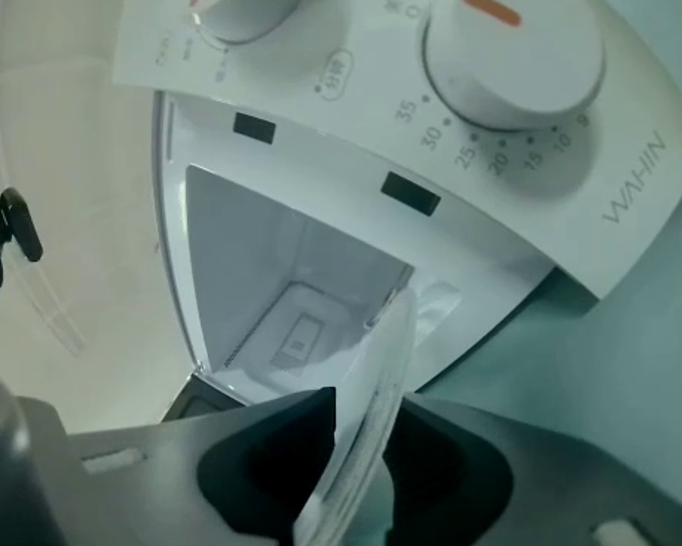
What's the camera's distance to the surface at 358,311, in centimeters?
46 cm

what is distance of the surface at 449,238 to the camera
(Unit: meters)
0.10 m

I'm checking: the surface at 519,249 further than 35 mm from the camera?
yes

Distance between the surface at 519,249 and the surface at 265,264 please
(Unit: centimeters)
32 cm

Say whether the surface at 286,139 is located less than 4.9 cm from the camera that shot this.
no

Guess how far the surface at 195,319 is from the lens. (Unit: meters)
0.20 m

